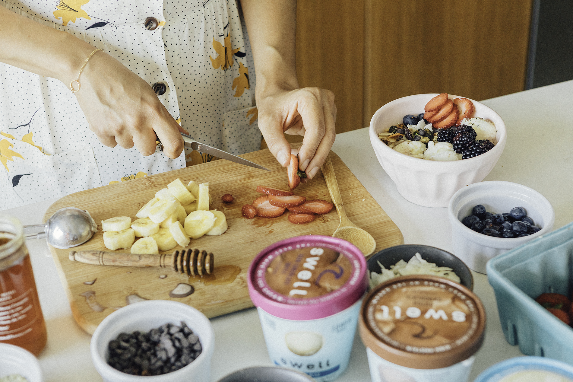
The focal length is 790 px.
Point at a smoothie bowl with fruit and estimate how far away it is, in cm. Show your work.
Position in the image: (436, 144)
Endpoints: (373, 148), (504, 140)
Size in pixels = √((504 − 373)² + (148 − 140)²) = 131 px
True size ≈ 14.8 cm
Depth = focal length × true size ÷ size in pixels = 790 × 14.8 ÷ 131 = 89.3 cm
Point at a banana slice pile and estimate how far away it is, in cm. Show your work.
Position in the image: (166, 221)
Endpoints: (103, 240), (220, 211)
Size in pixels = √((220 − 103)² + (240 − 211)²) = 121 px
True size ≈ 13.1 cm
Depth = focal length × true size ÷ size in pixels = 790 × 13.1 ÷ 121 = 85.5 cm
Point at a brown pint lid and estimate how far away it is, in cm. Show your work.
Position in the image: (422, 322)
Endpoints: (359, 317), (484, 325)
Size in pixels = √((484 − 359)² + (325 − 317)²) = 125 px
True size ≈ 9.8 cm
Depth = focal length × true size ÷ size in pixels = 790 × 9.8 ÷ 125 = 61.9 cm
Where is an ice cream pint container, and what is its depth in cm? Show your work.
Position in the image: (309, 301)
Endpoints: (306, 235), (315, 380)
Size in pixels = √((315 − 306)² + (380 − 235)²) = 145 px
True size ≈ 12.1 cm
Depth = focal length × true size ÷ size in pixels = 790 × 12.1 ÷ 145 = 65.9 cm
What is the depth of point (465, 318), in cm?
61.8
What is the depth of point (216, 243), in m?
0.853
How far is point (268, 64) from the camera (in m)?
1.041
